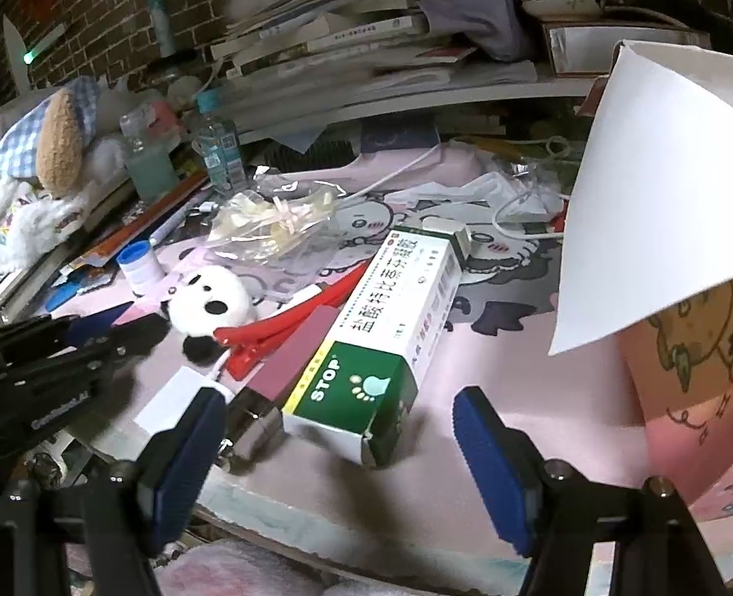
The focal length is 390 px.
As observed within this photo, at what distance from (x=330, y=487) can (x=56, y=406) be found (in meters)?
0.13

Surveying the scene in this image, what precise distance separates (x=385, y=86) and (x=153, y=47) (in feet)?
2.44

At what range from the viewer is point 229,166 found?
0.33m

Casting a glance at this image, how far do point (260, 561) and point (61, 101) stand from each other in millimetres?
459

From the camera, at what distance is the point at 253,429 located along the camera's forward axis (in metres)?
0.15

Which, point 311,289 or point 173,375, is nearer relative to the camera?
point 173,375

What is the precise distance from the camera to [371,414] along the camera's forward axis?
0.14 meters

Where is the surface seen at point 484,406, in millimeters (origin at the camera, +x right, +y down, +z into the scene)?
(34, 31, 103)

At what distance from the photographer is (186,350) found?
0.19 meters

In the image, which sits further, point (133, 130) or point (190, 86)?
point (190, 86)

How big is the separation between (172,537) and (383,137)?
35.5cm

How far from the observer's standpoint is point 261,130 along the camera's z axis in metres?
0.34

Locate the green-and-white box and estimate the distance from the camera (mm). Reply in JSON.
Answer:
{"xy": [393, 329], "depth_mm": 167}

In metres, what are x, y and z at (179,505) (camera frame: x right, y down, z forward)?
(-0.041, 0.047, 0.071)

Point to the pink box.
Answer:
[721, 304]

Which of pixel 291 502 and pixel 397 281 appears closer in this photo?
pixel 291 502

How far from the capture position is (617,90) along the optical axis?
0.11m

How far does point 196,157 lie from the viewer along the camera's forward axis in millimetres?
409

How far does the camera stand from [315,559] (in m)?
0.12
